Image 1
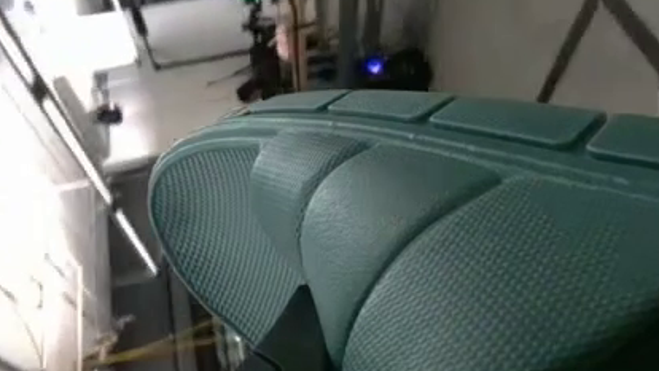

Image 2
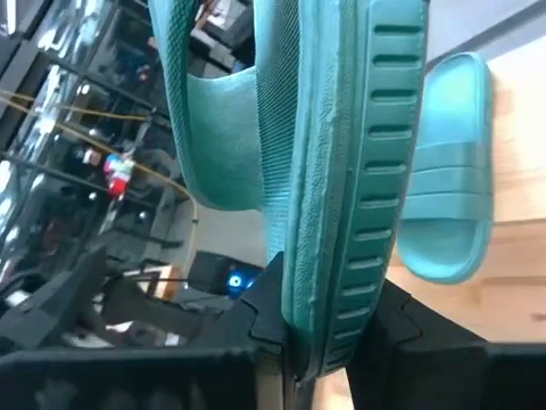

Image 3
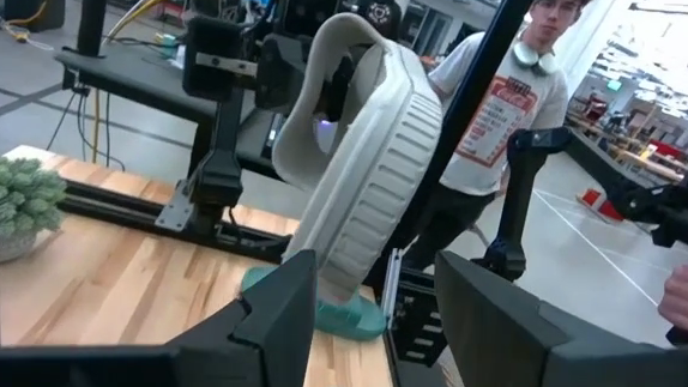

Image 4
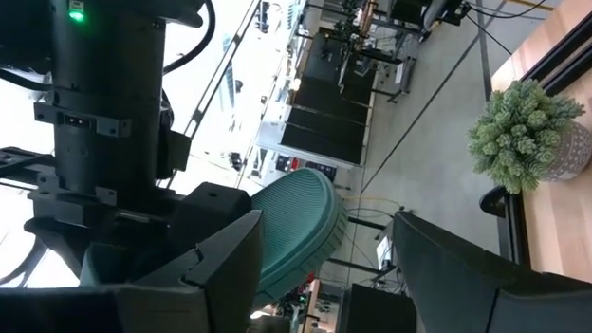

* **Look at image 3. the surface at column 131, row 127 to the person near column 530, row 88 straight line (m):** 2.79
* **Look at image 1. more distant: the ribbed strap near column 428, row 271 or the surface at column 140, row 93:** surface at column 140, row 93
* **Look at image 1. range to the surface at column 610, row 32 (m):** 1.90
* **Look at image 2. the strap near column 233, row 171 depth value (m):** 0.14
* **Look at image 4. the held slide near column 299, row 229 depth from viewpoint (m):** 0.18
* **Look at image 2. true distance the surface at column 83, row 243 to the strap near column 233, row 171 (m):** 4.79
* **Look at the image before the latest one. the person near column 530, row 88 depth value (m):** 1.26
